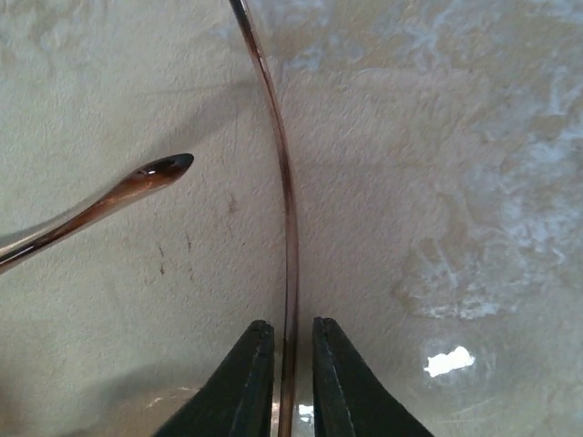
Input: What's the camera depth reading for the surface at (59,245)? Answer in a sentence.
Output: The camera sees the surface at (59,245) at a depth of 4.1 inches.
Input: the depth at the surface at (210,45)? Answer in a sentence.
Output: Along the camera's viewing axis, the surface at (210,45) is 3.8 inches out.
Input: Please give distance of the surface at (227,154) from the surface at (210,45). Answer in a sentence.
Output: The 3D distance between the surface at (227,154) and the surface at (210,45) comes to 1.2 inches.
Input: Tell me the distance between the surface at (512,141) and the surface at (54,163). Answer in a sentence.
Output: In the real scene, the surface at (512,141) and the surface at (54,163) are separated by 5.0 inches, point to point.
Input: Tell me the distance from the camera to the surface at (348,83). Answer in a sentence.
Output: Seen from the camera, the surface at (348,83) lies at a depth of 3.7 inches.
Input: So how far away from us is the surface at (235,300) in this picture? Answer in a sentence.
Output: The surface at (235,300) has a depth from the camera of 4.0 inches.
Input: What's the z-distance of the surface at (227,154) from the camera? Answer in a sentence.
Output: From the lens, the surface at (227,154) is about 3.9 inches away.
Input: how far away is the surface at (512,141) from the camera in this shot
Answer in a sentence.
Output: In camera coordinates, the surface at (512,141) has a depth of 3.6 inches.
